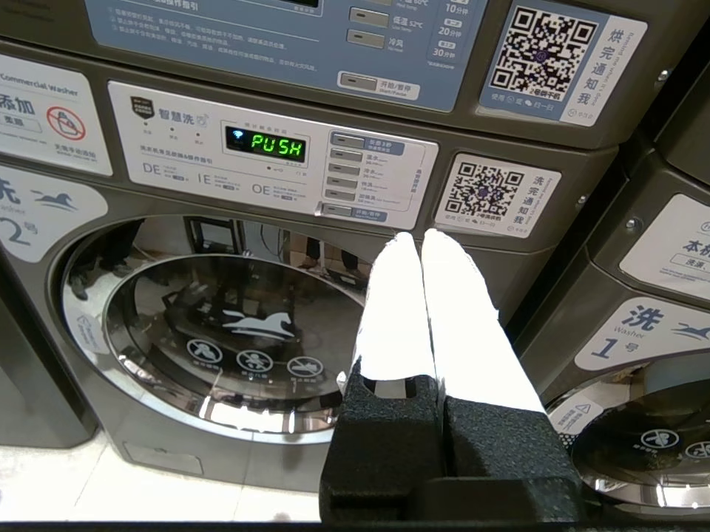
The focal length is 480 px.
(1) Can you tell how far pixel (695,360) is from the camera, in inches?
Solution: about 22.4 inches
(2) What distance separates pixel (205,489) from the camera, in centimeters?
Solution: about 111.7 centimeters
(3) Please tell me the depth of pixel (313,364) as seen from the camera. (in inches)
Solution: about 28.8 inches
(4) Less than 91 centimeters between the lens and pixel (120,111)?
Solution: yes
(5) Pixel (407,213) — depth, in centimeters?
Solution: about 47.5 centimeters
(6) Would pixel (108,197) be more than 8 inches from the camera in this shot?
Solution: yes
